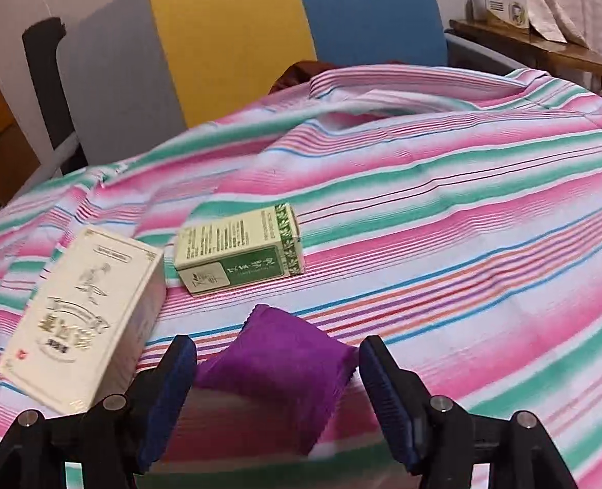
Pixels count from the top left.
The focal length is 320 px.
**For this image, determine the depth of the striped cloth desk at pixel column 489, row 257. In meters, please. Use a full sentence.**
The depth of the striped cloth desk at pixel column 489, row 257 is 0.165 m.

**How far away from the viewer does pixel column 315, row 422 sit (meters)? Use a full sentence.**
Measured from the camera, pixel column 315, row 422 is 0.109 m away.

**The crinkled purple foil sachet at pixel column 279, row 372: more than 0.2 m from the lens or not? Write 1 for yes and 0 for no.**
0

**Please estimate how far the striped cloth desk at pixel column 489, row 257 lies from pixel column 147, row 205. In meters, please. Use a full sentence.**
A string stretched from the striped cloth desk at pixel column 489, row 257 to pixel column 147, row 205 would measure 0.287 m.

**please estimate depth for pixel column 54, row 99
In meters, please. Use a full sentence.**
In camera coordinates, pixel column 54, row 99 has a depth of 0.746 m.

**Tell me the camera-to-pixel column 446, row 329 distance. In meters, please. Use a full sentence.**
From the lens, pixel column 446, row 329 is about 0.141 m away.

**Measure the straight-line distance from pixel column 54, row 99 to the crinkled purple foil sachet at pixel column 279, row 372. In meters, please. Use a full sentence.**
Between pixel column 54, row 99 and the crinkled purple foil sachet at pixel column 279, row 372, the distance is 1.180 m.

